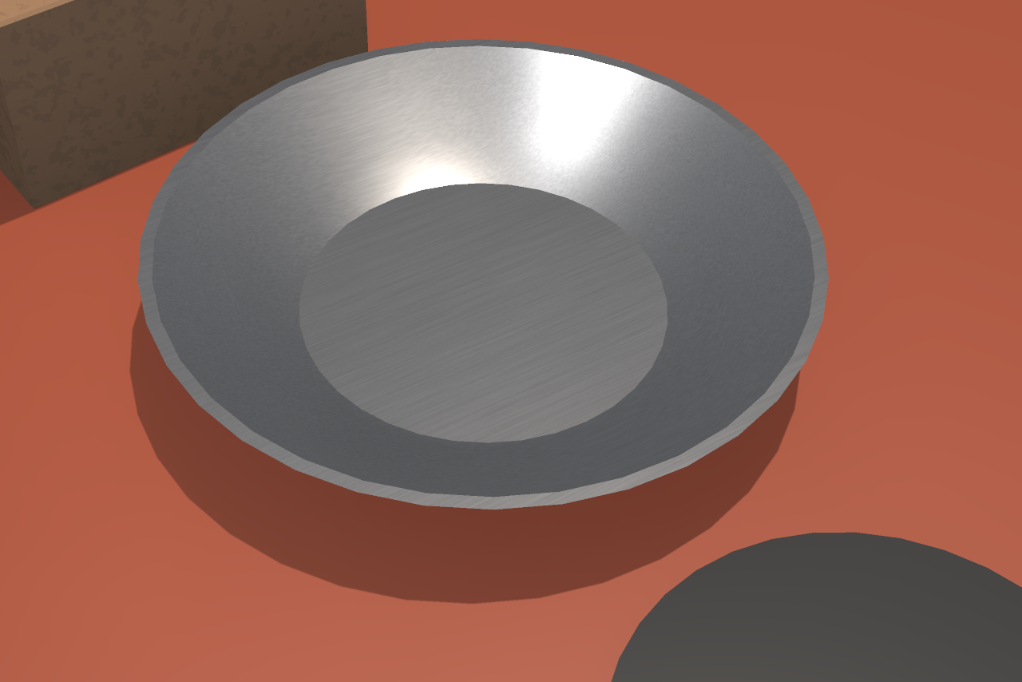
**If you measured straight from the plate at (483, 274) to point (44, 635) with a ruler, what would you get?**
12.8 centimetres

**Point (637, 201) is how far from point (896, 673)?**
13.6 centimetres

**Which is at less depth: point (44, 635) or the plate at (483, 274)?**
point (44, 635)

